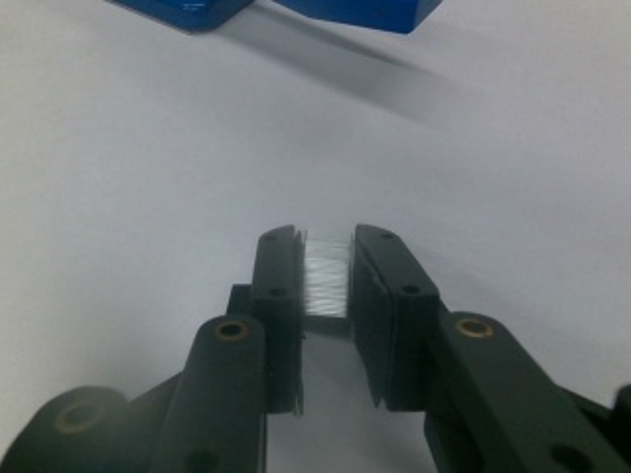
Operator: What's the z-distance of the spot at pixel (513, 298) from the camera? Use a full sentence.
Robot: The spot at pixel (513, 298) sits 0.112 m from the camera.
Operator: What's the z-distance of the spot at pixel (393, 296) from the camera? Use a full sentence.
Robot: The spot at pixel (393, 296) sits 0.071 m from the camera.
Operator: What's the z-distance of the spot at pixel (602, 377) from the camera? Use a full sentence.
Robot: The spot at pixel (602, 377) sits 0.102 m from the camera.
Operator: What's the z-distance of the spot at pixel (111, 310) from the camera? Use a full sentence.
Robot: The spot at pixel (111, 310) sits 0.110 m from the camera.
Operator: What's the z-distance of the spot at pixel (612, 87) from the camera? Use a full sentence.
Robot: The spot at pixel (612, 87) sits 0.153 m from the camera.
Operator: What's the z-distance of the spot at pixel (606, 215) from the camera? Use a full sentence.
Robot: The spot at pixel (606, 215) sits 0.125 m from the camera.
